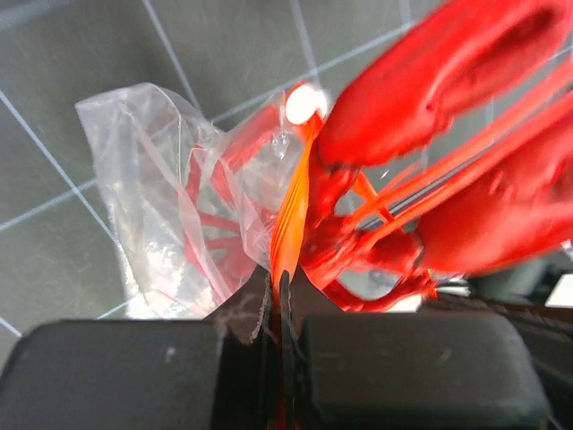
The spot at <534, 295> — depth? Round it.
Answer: ~13 in
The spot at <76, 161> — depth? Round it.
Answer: ~10 in
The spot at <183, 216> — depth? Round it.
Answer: ~11 in
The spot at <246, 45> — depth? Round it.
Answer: ~11 in
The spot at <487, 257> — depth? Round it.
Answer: ~5 in
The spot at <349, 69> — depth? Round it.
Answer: ~13 in
